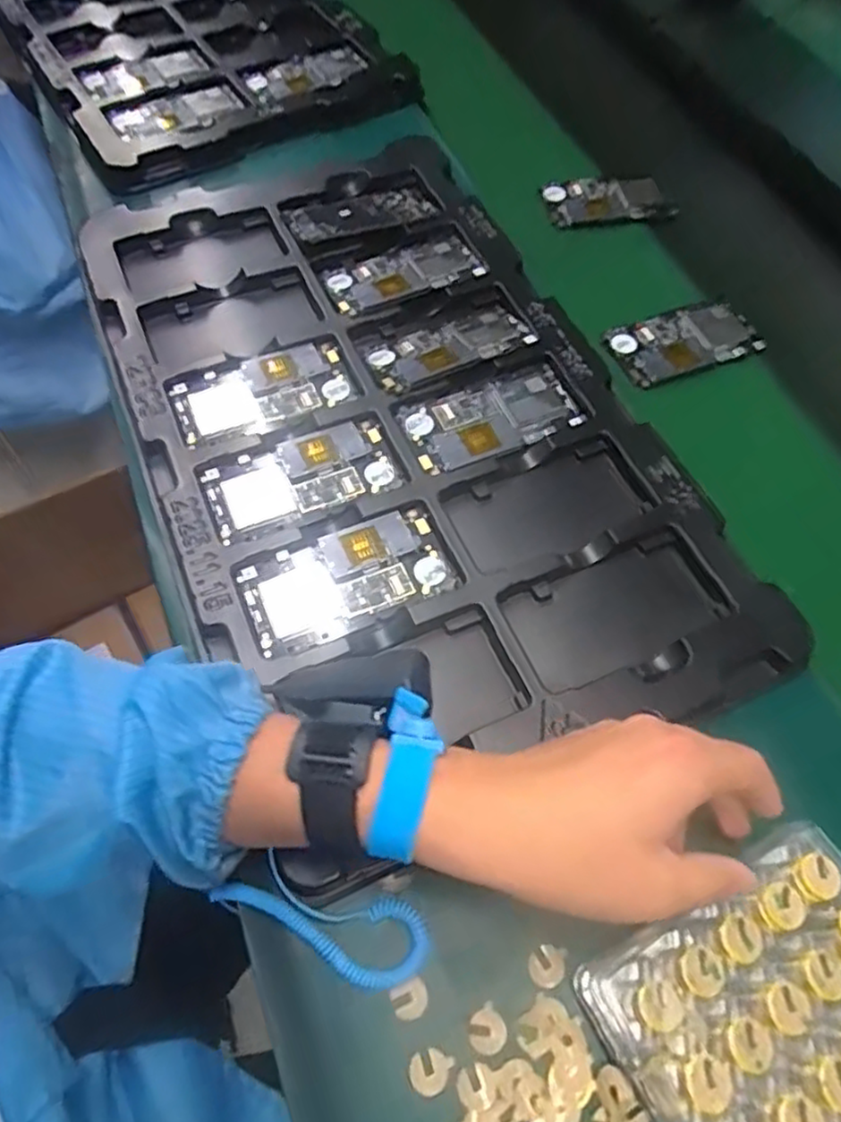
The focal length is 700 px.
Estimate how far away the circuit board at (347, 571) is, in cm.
43.8
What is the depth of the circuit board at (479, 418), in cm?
49.9
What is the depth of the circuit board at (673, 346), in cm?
57.6
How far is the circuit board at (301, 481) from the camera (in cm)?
47.7
